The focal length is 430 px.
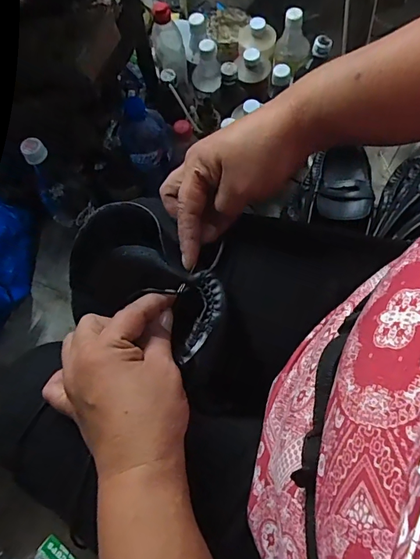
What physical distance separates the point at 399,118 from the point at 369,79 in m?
0.033

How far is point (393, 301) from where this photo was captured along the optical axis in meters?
0.197

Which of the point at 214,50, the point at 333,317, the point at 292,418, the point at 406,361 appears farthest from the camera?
the point at 214,50

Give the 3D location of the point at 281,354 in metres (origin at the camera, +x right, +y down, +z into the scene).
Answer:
(0.057, 0.060, 0.339)

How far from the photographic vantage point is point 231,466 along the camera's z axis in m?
0.302

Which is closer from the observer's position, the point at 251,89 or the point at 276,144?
the point at 276,144

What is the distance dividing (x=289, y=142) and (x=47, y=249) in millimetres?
667

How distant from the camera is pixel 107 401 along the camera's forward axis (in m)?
0.245

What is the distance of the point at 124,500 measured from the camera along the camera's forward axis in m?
0.221

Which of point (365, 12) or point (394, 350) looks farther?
point (365, 12)

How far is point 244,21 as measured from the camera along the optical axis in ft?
3.008

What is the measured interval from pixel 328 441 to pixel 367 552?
0.149ft

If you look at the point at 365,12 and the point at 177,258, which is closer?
the point at 177,258

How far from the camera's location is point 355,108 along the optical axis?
27.6 centimetres

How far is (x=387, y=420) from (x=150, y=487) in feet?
0.416

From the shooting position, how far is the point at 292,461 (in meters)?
0.235

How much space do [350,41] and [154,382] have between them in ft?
3.214

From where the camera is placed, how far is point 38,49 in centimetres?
58.2

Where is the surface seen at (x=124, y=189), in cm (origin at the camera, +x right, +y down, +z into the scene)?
(-15.6, -16.4, 77.6)

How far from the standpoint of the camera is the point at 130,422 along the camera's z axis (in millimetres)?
239

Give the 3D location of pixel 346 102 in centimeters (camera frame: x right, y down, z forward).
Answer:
(8.9, -11.5, 27.5)

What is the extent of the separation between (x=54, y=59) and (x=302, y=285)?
0.502m

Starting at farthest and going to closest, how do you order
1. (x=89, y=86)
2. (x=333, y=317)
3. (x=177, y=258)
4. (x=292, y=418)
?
1. (x=89, y=86)
2. (x=177, y=258)
3. (x=333, y=317)
4. (x=292, y=418)
